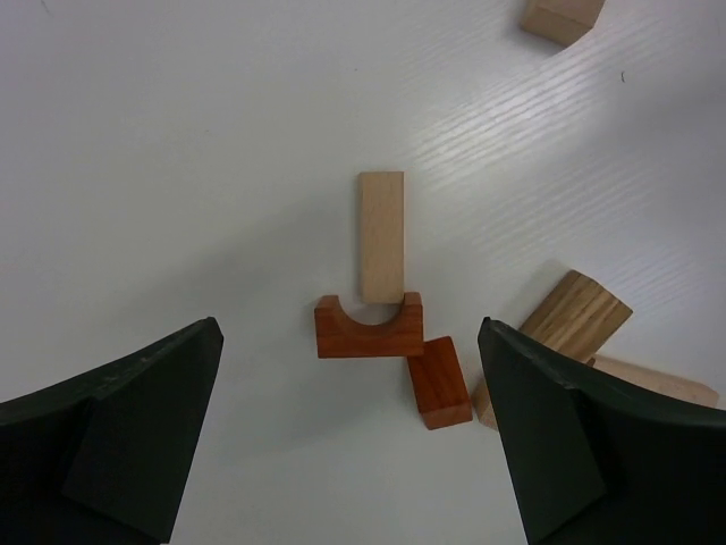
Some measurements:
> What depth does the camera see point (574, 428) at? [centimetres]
8.0 cm.
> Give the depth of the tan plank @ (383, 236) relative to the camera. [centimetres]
25.4 cm.
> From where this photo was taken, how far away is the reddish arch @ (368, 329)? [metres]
0.263 m.
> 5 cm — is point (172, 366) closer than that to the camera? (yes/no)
No.
